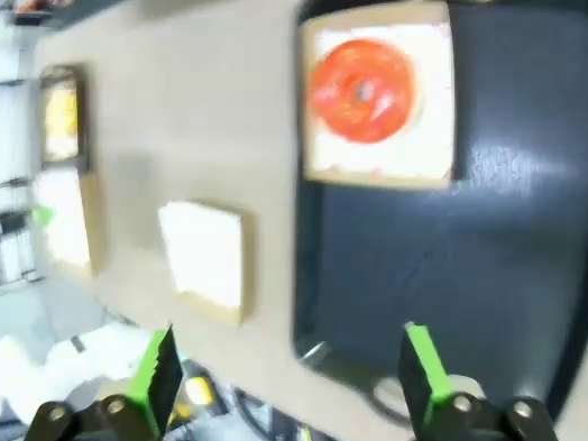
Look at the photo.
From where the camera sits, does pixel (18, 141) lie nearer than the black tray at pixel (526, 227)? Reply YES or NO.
NO

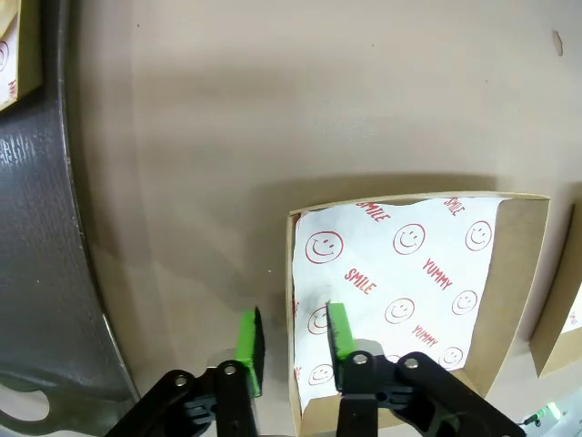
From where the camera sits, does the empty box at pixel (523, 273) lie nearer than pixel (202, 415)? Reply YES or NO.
NO

